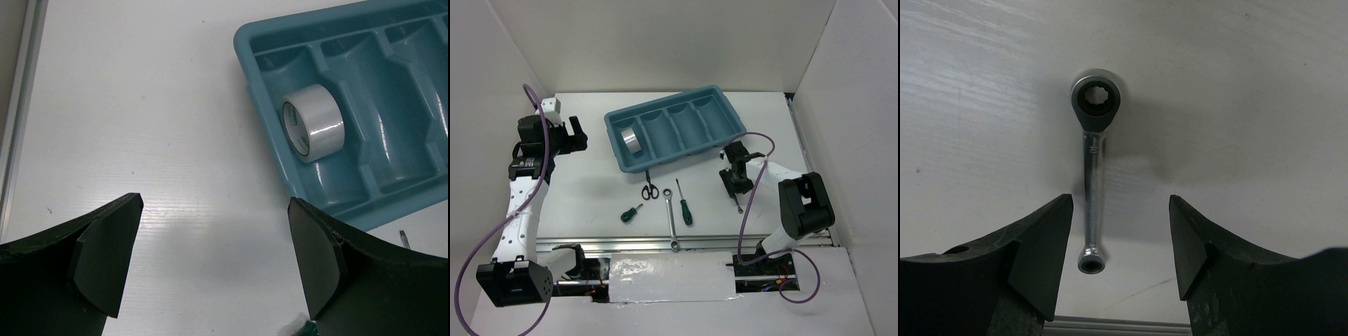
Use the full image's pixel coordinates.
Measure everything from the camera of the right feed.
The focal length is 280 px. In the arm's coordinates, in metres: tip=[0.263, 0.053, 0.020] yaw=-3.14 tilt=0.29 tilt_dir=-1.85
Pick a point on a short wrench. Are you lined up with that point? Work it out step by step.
Short wrench: pixel (1090, 175)
Going straight down, the gripper lands at: (1118, 190)
Gap right in the picture ≈ -0.015 m
Gap up in the picture ≈ 0.015 m
Picture right, in the arm's axes = (cos(yaw), sin(yaw)) = (cos(-3.14), sin(-3.14)) = (-1.000, -0.002)
Picture up, in the arm's axes = (-sin(yaw), cos(yaw)) = (0.002, -1.000)
Move = gap right × picture right + gap up × picture up = -0.015 × (-1.000, -0.002) + 0.015 × (0.002, -1.000) = (0.015, -0.015) m
Goal = tip + move = (0.263, 0.053) + (0.015, -0.015) = (0.278, 0.038) m
Distance to move = √(0.015² + (-0.015)²) = 0.021 m
Lined up (within 0.02 m)? 0.021 ≥ 0.02, so no
